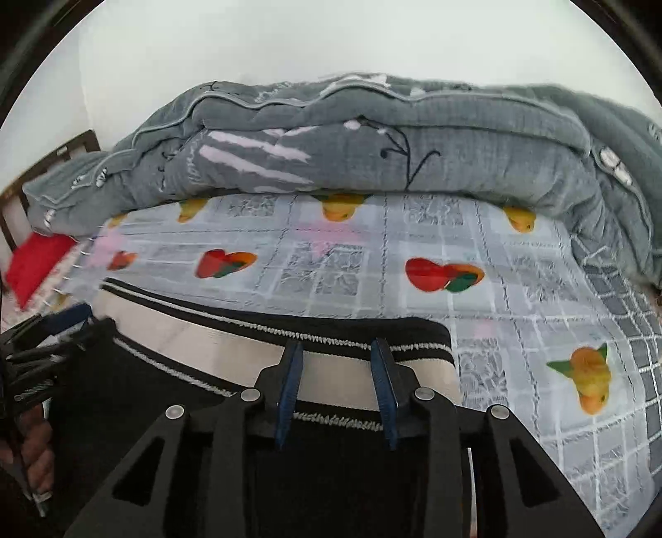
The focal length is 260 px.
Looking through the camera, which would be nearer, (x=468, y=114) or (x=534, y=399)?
(x=534, y=399)

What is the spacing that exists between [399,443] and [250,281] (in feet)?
0.730

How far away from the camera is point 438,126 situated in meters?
0.232

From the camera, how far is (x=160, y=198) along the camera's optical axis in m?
0.389

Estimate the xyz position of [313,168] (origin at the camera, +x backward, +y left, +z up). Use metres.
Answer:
(-0.280, 0.025, 0.134)

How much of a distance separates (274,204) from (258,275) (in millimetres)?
118

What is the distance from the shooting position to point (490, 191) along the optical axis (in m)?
0.261

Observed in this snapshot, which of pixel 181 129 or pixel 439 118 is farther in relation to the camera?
pixel 181 129

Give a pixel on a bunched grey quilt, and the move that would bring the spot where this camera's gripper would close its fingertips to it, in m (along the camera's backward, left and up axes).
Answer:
(373, 154), offset (-0.130, -0.042, 0.180)

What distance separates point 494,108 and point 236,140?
325 millimetres

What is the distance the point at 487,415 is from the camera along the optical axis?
0.067m

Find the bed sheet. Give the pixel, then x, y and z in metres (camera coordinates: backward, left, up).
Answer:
(517, 331), at (-0.173, -0.153, -0.041)

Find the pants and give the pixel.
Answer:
[331, 475]

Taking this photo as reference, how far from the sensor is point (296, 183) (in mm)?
302

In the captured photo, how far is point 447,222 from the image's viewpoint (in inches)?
11.25

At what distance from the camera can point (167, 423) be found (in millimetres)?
60

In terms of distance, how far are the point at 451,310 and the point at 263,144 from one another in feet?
0.935

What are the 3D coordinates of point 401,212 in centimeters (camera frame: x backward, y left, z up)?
(-30.0, -8.2, 8.6)

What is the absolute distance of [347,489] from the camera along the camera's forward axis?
8.8 centimetres

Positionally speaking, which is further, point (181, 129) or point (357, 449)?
point (181, 129)

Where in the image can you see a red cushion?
[37,265]
